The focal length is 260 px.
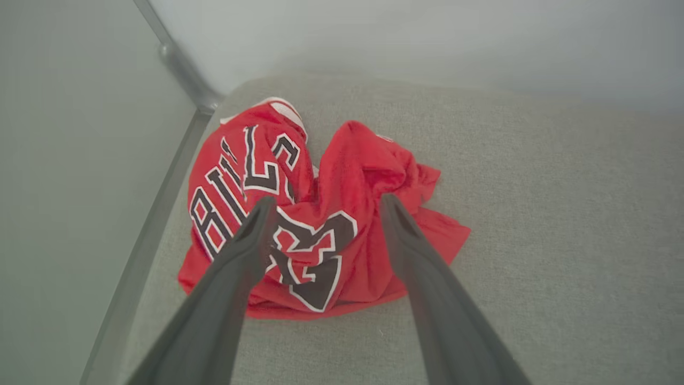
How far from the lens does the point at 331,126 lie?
1.023 feet

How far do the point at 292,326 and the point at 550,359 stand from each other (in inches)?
8.13

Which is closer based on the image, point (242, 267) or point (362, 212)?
point (242, 267)

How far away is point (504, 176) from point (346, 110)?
19.2 centimetres

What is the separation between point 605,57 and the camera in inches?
15.44

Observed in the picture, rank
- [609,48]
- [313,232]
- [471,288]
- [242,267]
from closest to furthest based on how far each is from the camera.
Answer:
[242,267] → [313,232] → [471,288] → [609,48]

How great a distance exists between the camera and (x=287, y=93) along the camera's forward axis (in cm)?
35.5

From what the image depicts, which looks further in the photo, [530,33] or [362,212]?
[530,33]

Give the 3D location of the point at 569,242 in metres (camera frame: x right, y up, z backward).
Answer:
(0.212, -0.054, -0.234)

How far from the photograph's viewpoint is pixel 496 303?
21.3 cm

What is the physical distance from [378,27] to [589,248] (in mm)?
412

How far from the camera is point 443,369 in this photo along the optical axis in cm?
5.4

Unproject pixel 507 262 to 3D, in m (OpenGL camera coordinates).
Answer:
(0.147, -0.069, -0.227)

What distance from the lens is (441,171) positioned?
27.0 cm

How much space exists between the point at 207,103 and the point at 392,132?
0.52 metres

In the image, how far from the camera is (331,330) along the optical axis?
212 mm

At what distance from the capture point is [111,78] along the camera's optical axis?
40.2cm

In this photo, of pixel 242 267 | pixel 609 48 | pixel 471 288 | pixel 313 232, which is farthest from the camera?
pixel 609 48

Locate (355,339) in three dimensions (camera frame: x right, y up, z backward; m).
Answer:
(0.011, -0.125, -0.207)

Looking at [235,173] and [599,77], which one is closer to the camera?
[235,173]

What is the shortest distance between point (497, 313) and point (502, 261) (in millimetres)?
45

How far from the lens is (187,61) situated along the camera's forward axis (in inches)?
21.65

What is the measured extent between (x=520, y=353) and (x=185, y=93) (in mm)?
690
